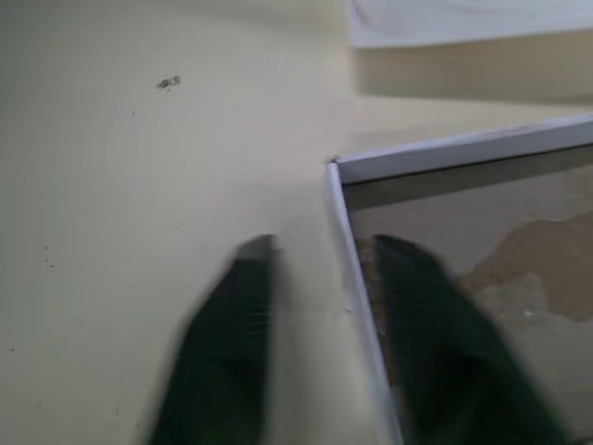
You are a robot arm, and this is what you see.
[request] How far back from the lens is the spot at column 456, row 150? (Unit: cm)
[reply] around 10.8 cm
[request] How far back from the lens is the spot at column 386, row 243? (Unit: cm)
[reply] around 9.2 cm
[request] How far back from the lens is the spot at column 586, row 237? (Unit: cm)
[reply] around 11.2 cm
